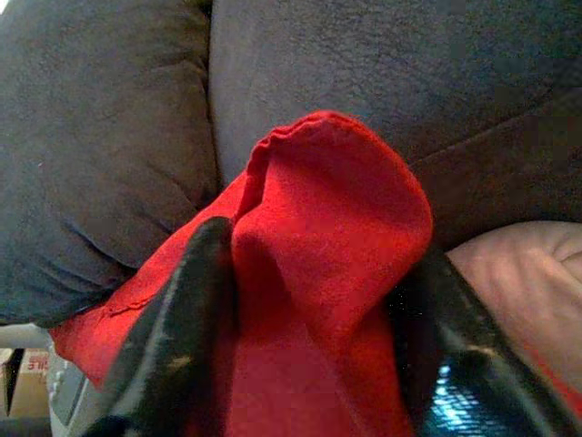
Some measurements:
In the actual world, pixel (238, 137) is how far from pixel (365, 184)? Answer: About 171 millimeters.
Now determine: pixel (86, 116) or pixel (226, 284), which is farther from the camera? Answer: It would be pixel (86, 116).
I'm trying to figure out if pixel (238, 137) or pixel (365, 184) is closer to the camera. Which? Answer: Pixel (365, 184) is closer.
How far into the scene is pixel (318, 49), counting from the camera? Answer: Somewhere near 168 millimeters.
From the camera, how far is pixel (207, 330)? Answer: It's 60 millimeters away.
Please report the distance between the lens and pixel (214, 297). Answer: Close to 64 millimeters.
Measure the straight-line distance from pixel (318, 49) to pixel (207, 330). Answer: Roughly 146 millimeters in a straight line.
